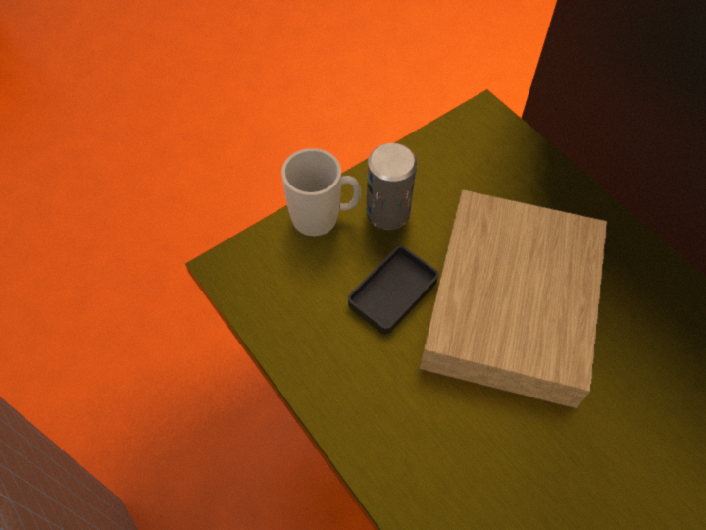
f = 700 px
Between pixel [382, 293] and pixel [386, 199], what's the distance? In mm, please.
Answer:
130
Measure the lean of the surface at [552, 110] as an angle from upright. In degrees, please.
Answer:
0
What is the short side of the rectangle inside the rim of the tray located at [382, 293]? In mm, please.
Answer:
67
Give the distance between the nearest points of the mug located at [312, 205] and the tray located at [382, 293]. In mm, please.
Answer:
86
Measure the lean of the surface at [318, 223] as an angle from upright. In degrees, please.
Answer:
5
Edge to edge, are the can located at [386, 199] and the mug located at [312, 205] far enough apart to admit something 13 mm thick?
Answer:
No.
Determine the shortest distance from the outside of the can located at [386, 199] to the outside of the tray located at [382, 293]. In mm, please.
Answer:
39
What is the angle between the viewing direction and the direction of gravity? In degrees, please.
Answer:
31
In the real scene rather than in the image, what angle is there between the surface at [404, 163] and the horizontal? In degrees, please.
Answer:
0
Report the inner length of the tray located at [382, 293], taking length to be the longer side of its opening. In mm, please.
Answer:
111
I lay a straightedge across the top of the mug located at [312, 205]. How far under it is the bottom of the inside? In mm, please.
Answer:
99
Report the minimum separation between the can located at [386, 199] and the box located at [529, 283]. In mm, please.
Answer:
66
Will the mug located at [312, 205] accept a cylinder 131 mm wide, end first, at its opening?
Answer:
No.
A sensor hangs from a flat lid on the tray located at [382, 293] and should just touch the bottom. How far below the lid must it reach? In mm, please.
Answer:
15
